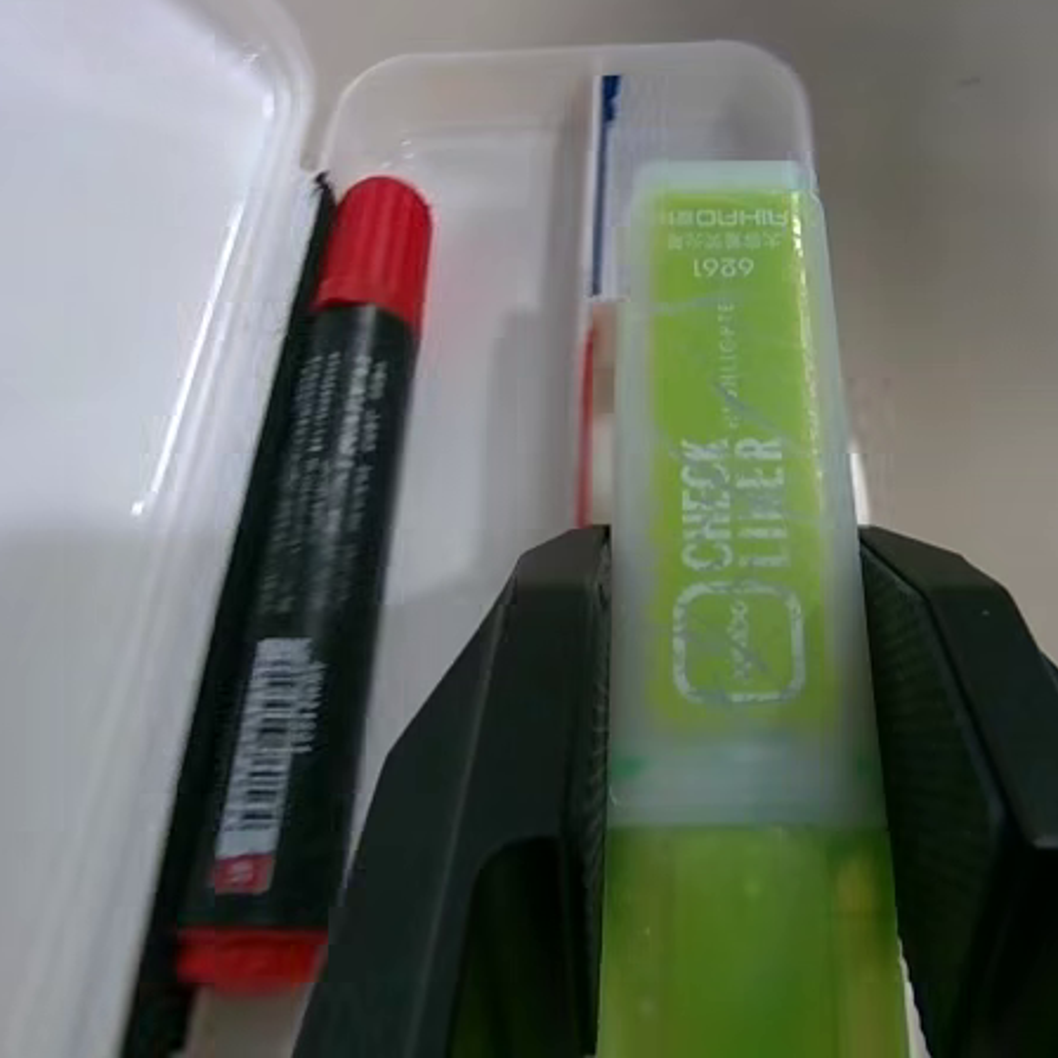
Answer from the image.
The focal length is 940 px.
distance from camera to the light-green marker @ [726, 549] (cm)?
Its depth is about 8.8 cm.
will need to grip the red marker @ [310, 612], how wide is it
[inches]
Close to 0.6 in.
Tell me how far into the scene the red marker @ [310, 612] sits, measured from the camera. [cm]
Around 11.9 cm.
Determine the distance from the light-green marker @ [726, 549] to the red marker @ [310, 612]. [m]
Around 0.061 m.
